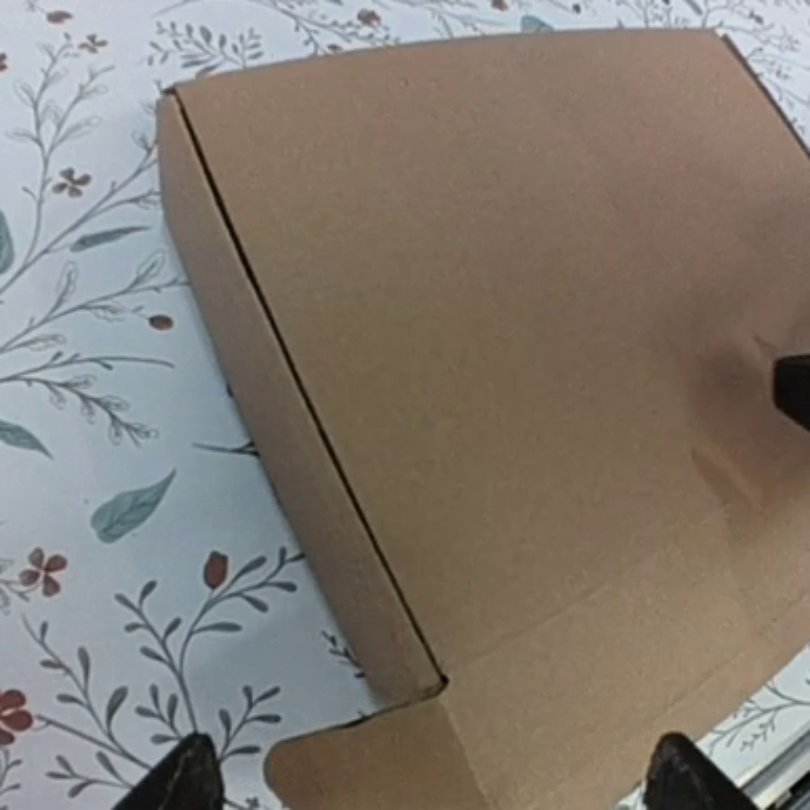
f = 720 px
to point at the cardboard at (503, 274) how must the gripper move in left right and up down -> Jog 19 millimeters to the right and 37 millimeters up.
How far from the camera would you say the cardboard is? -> That's 200 millimeters.
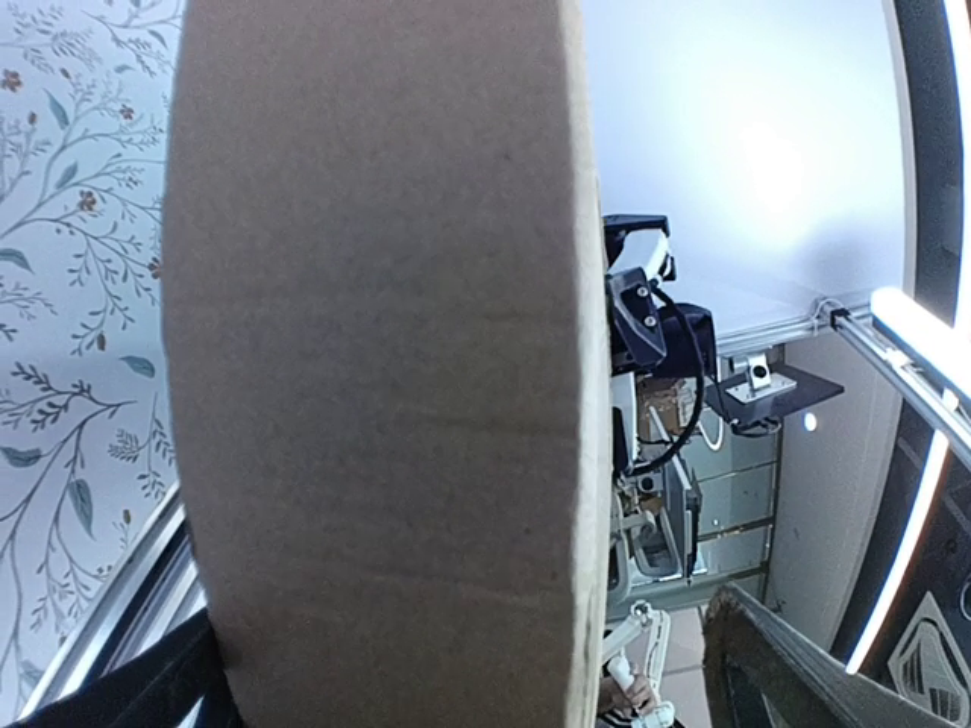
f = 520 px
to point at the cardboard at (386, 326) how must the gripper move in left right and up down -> Jog 11 millimeters to the left and 65 millimeters up.
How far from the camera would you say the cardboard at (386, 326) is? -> That's 60 millimeters.
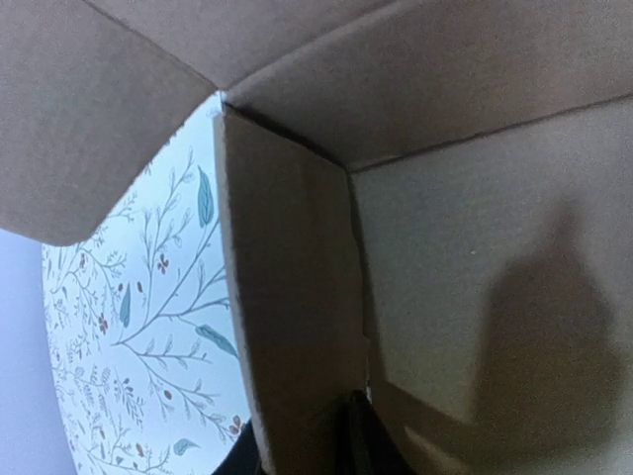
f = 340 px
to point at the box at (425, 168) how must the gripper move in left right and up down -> Jog 35 millimeters to the right and 63 millimeters up.
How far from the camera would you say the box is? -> That's 101 millimeters.
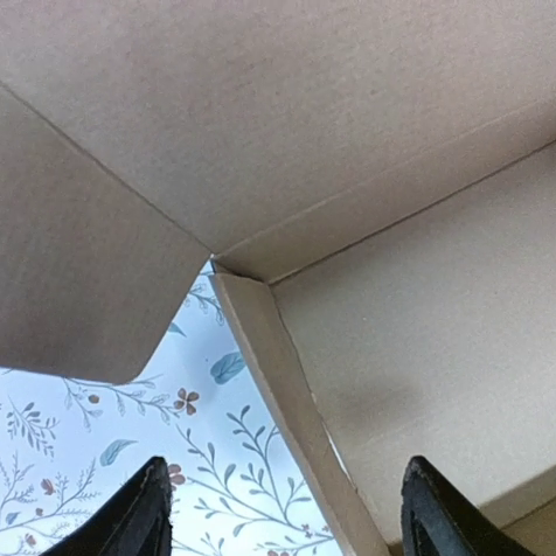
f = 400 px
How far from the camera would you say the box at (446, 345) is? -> That's 188 millimeters.
